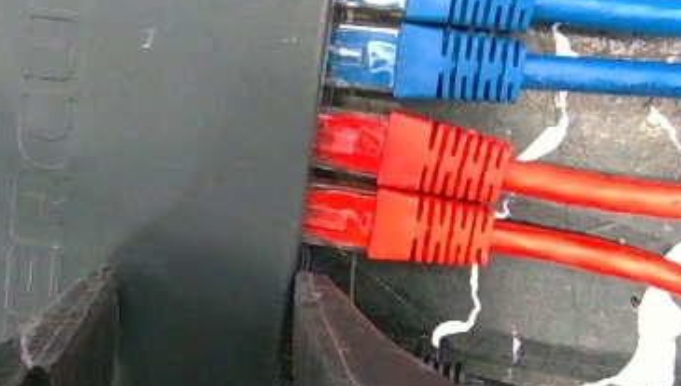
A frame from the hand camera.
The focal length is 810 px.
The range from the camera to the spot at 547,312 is sixteen centimetres.
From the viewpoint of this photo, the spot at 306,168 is fourteen centimetres away.
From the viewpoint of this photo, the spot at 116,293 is fourteen centimetres away.
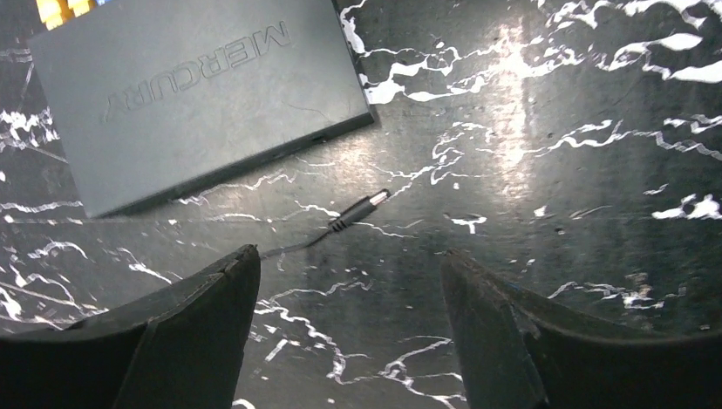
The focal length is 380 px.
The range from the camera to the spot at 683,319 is eighteen centimetres.
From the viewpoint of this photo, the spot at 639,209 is eighteen centimetres away.
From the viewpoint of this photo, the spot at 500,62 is nineteen centimetres away.
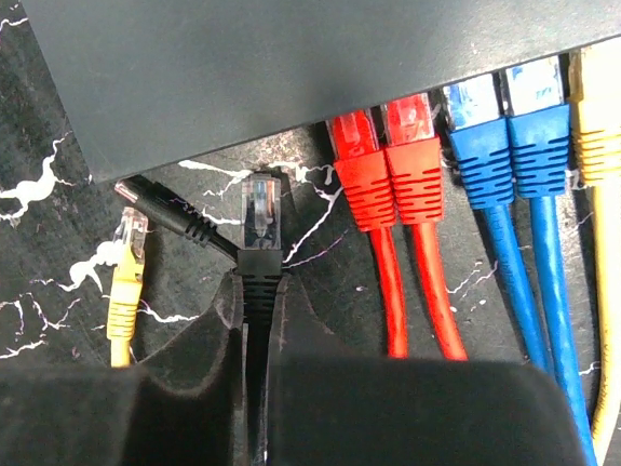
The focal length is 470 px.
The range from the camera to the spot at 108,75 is eleven centimetres.
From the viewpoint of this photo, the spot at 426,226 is thirteen centimetres away.
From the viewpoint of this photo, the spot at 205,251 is sixteen centimetres away.
